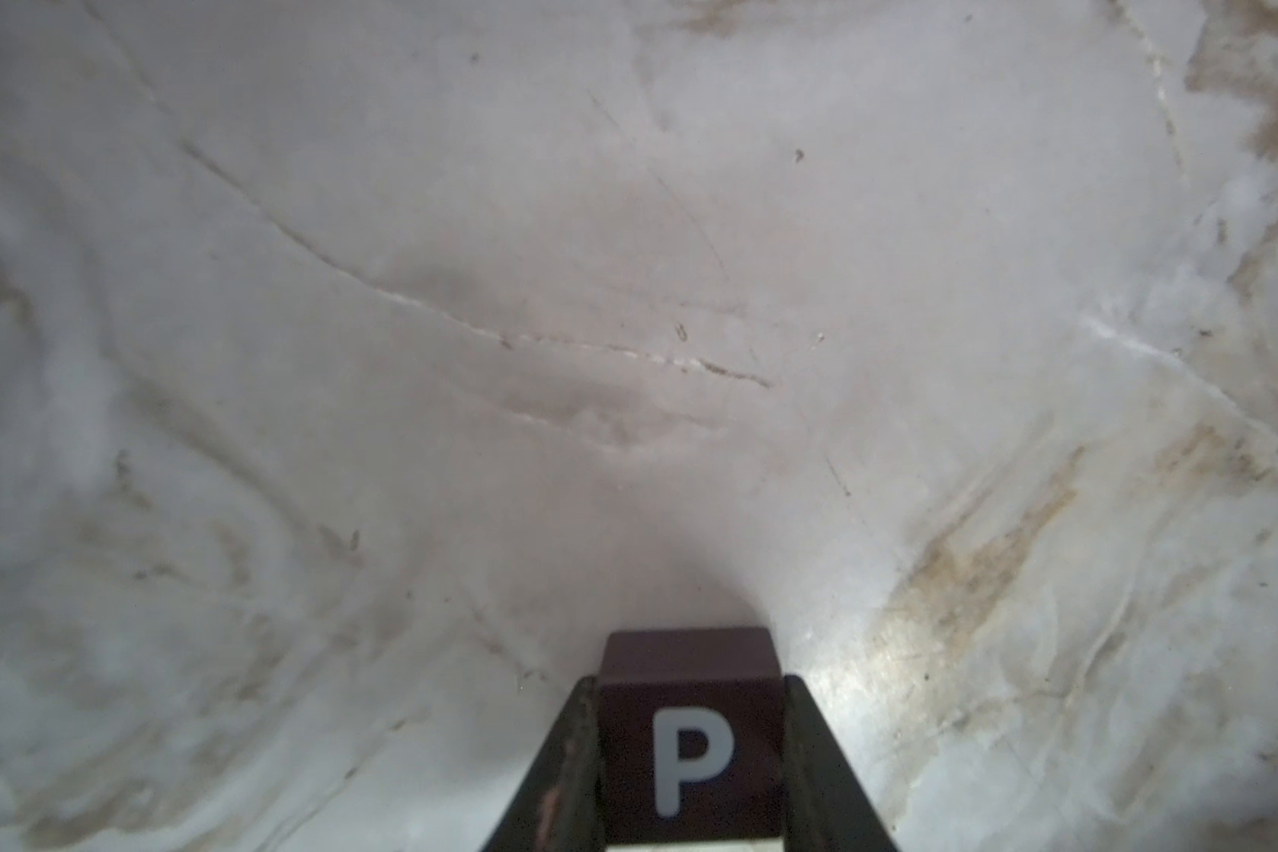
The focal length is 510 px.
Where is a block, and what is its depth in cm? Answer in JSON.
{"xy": [688, 685], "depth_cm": 8.0}
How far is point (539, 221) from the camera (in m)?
0.084
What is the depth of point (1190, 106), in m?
0.092
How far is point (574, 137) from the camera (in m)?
0.083
